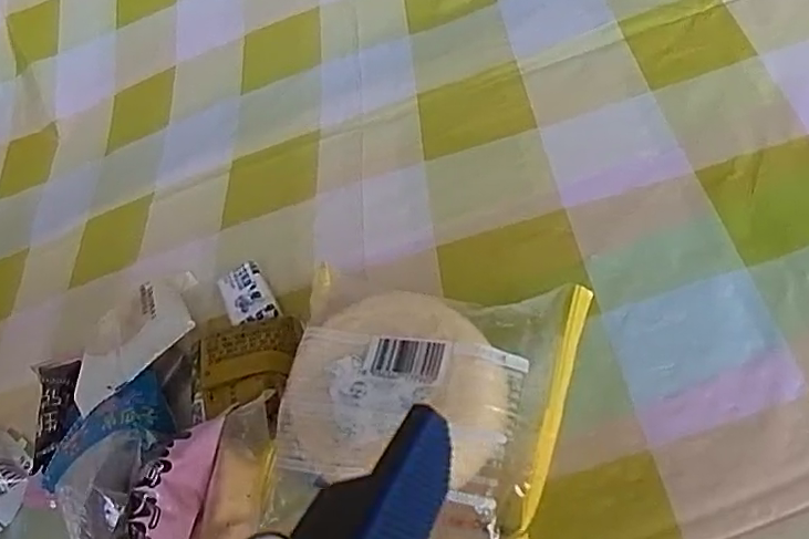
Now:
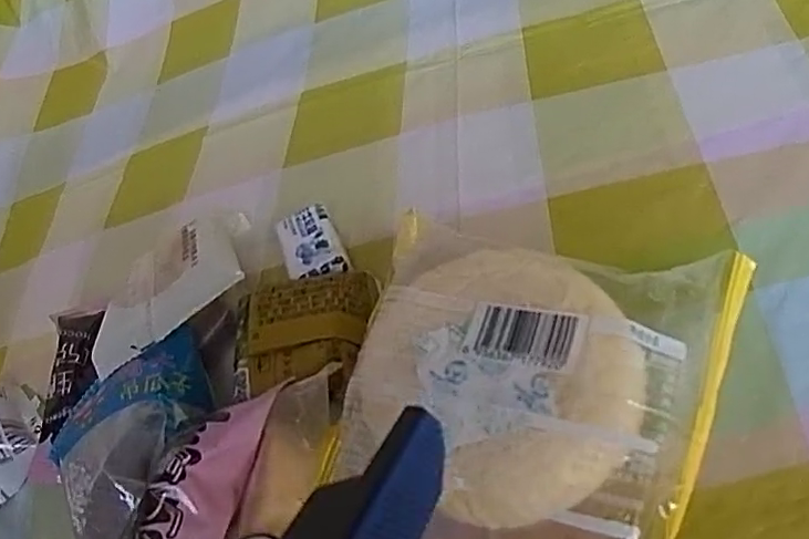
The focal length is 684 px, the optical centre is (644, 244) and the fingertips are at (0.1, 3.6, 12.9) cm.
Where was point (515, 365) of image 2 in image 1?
[400, 382]
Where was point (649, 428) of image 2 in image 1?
[501, 425]
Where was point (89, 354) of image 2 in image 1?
[70, 396]
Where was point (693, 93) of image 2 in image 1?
[558, 147]
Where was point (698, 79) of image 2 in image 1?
[563, 133]
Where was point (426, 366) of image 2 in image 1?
[336, 387]
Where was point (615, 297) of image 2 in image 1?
[477, 326]
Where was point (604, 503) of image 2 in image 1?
[476, 484]
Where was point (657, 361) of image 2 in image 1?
[506, 374]
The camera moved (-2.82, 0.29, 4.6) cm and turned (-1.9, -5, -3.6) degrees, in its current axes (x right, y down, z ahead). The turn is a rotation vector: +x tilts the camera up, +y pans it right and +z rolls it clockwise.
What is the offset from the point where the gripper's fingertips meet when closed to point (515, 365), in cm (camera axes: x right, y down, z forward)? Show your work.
Match in image 1: (400, 382)
Lens distortion: too large to triangulate
Estimated depth ≈ 14.9 cm
Right of the camera = (x - centre x) · depth / focal length = (515 - 644) · 14.9 / 684 = -2.8 cm
Down from the camera = (y - centre y) · depth / focal length = (365 - 244) · 14.9 / 684 = 2.6 cm
From the fingertips = (right, down, depth) - fingertips = (-2.8, 2.6, 14.9) - (0.1, 3.6, 12.9) = (-2.9, -1.0, 2.0) cm
If I closed now, would that point be between the fingertips? no
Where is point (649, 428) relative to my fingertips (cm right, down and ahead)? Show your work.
Match in image 1: (501, 425)
Lens distortion: too large to triangulate
Estimated depth ≈ 14.4 cm
Right of the camera = (x - centre x) · depth / focal length = (649 - 644) · 14.4 / 684 = 0.1 cm
Down from the camera = (y - centre y) · depth / focal length = (428 - 244) · 14.4 / 684 = 3.9 cm
From the fingertips = (right, down, depth) - fingertips = (0.1, 3.9, 14.4) - (0.1, 3.6, 12.9) = (0.0, 0.3, 1.5) cm
If I closed now, would that point be between the fingertips? maybe
